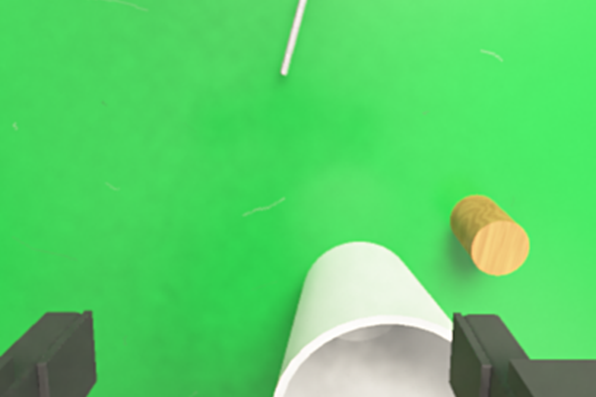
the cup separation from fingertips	0.155 meters
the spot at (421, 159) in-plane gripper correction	right: 0.066 meters and up: 0.026 meters
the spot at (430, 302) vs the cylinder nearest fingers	the spot at (430, 302)
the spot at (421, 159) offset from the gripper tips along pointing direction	0.145 meters
